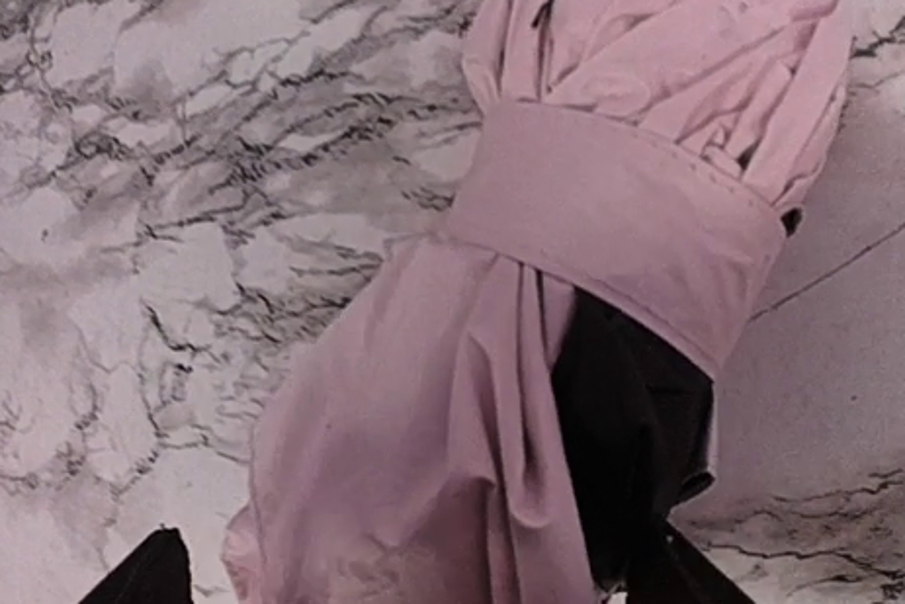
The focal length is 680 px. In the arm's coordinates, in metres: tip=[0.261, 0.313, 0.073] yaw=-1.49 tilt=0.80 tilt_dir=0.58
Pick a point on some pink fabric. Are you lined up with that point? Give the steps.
Pink fabric: at (659, 85)
Where the gripper would land, going straight down: (409, 570)
Offset right in the picture ~ 0.040 m
Offset up in the picture ~ 0.078 m
Picture right, in the arm's axes = (cos(yaw), sin(yaw)) = (cos(-1.49), sin(-1.49)) = (0.081, -0.997)
Picture up, in the arm's axes = (-sin(yaw), cos(yaw)) = (0.997, 0.081)
Move = offset right * picture right + offset up * picture up = 0.040 * (0.081, -0.997) + 0.078 * (0.997, 0.081) = (0.081, -0.034) m
Target = tip + move = (0.261, 0.313) + (0.081, -0.034) = (0.342, 0.279) m
Distance to move = sqrt(0.081**2 + (-0.034)**2) = 0.088 m
Lined up (within 0.02 m)? 0.088 >= 0.02, so no
